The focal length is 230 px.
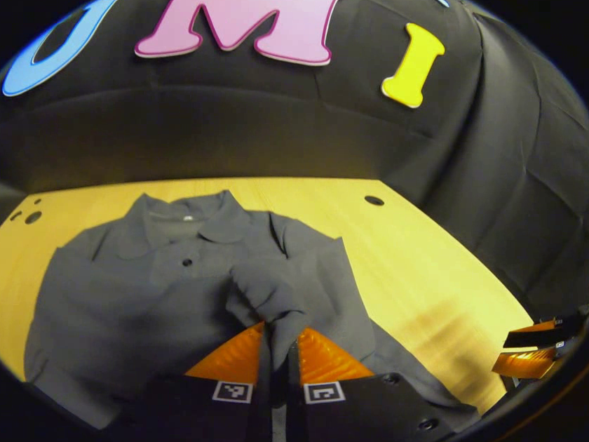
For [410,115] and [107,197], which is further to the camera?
[410,115]

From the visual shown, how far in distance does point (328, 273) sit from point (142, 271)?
0.806ft

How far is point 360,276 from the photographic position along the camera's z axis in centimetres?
32.3

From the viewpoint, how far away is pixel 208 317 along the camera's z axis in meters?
0.20

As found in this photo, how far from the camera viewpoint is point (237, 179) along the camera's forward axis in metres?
0.51

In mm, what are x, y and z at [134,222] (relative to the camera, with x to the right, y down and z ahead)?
(-263, 2, 302)

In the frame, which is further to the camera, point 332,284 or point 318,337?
point 332,284

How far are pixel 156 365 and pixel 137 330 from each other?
0.167 ft

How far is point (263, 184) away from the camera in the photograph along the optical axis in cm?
51.4

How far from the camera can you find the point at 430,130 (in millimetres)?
561

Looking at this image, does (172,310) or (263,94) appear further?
(263,94)

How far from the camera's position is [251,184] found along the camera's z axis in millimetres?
508

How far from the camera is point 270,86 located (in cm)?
35.5

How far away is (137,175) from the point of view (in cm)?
41.5

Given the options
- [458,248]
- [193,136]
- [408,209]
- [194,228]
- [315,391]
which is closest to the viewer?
[315,391]

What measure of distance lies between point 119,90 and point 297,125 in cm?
38.0

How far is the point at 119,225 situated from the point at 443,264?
2.011 feet

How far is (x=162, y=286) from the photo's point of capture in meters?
0.23

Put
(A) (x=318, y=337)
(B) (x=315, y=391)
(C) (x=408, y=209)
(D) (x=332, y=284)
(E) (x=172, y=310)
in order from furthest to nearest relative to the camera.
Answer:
(C) (x=408, y=209) > (D) (x=332, y=284) > (E) (x=172, y=310) > (A) (x=318, y=337) > (B) (x=315, y=391)

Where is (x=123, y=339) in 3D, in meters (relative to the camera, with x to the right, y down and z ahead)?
(-0.167, 0.133, 0.142)

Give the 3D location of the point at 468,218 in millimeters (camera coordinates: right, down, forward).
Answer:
(550, -12, 554)

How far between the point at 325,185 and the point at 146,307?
0.50 m

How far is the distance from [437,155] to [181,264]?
776mm
